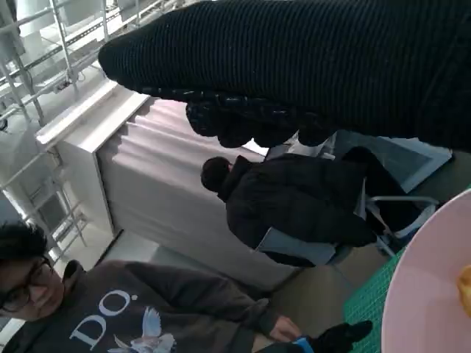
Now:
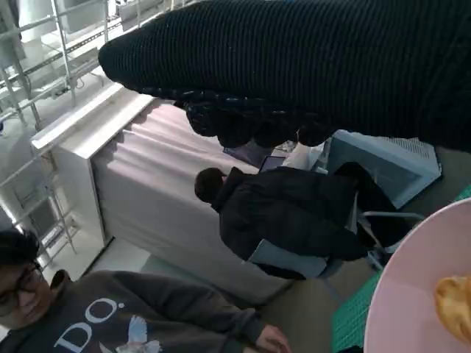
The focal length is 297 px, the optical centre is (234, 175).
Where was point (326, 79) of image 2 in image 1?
on the gripper
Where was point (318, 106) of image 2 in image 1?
on the gripper
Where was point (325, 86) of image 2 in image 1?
on the gripper
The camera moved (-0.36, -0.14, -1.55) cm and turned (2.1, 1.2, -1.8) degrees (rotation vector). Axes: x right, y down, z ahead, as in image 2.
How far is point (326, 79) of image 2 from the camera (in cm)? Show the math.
Same point in image 1: it moves with the camera, so can't triangulate
Depth ≈ 6.9 cm
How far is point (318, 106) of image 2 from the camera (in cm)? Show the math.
Same point in image 1: it moves with the camera, so can't triangulate
Depth ≈ 7.3 cm
